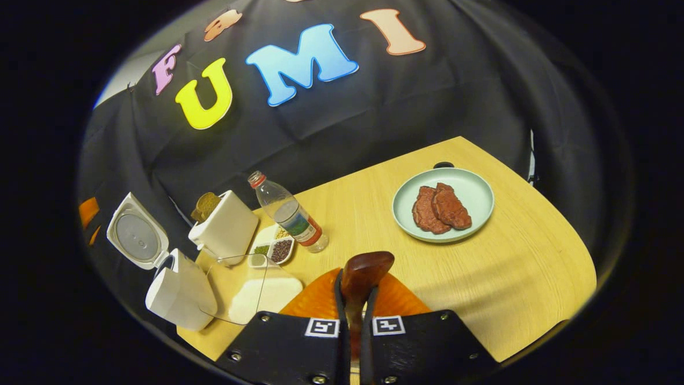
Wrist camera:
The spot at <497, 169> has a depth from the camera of 0.33 meters.
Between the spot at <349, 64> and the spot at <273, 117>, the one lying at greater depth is the spot at <273, 117>.
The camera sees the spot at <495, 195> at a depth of 0.29 meters.
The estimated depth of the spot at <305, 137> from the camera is 0.65 meters.
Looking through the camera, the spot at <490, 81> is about 0.42 meters away.
